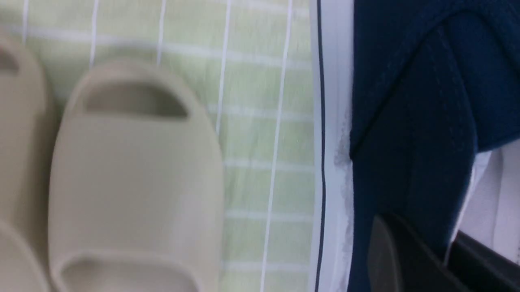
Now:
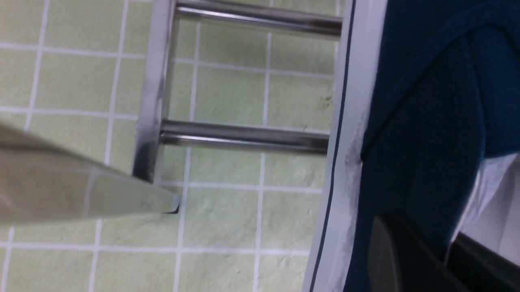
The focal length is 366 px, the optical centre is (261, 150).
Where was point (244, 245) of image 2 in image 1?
out of view
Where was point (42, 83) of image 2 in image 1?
out of view
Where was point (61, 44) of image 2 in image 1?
out of view
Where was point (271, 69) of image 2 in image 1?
out of view
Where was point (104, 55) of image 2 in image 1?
out of view
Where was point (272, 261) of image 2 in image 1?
out of view
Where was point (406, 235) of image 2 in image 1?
on the gripper
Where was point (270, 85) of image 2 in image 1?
out of view
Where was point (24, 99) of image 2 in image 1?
out of view
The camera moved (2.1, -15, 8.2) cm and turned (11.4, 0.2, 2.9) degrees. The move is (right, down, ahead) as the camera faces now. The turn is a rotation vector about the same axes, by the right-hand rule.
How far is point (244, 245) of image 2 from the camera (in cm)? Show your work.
In image 1: out of view, so can't triangulate
Estimated depth ≈ 23.1 cm
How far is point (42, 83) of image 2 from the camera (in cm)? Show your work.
In image 1: out of view, so can't triangulate
Estimated depth ≈ 22.9 cm
